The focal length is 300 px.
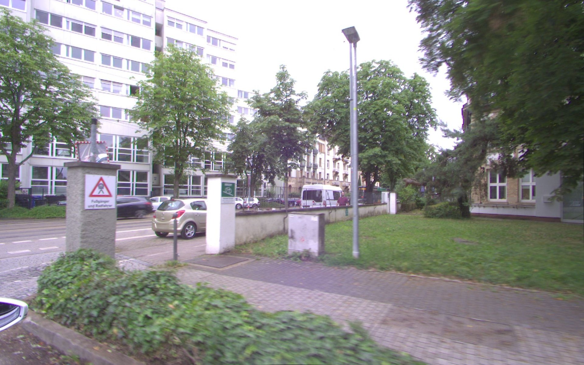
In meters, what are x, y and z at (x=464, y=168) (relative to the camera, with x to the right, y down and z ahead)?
(8.87, -0.95, 15.42)

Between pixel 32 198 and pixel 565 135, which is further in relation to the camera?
pixel 32 198

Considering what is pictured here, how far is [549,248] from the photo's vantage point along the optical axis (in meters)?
7.62

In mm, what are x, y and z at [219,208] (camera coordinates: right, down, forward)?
(-1777, 476, 7263)

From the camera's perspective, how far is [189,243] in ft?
31.2

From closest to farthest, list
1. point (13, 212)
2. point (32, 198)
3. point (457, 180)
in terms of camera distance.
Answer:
point (457, 180), point (13, 212), point (32, 198)

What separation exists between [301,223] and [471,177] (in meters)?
12.1

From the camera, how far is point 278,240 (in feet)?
26.9

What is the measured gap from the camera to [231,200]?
24.6 feet

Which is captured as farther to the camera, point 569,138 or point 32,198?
point 32,198

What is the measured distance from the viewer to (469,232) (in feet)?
37.0

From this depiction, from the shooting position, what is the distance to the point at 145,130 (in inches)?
1382

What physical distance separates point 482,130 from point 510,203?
328 inches

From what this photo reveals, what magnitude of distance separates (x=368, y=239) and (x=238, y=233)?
4017mm

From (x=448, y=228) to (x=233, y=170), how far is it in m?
30.6

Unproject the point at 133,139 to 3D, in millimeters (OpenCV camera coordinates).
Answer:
(-18309, -5354, 34495)

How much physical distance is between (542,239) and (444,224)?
463 centimetres

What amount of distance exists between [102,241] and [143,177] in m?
38.0

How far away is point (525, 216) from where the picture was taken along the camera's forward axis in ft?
59.4

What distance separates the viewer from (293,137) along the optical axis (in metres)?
17.5

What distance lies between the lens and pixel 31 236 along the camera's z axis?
10712 millimetres

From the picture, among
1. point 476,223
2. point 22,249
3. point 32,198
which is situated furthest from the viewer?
point 32,198

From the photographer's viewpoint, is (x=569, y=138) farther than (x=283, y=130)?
No
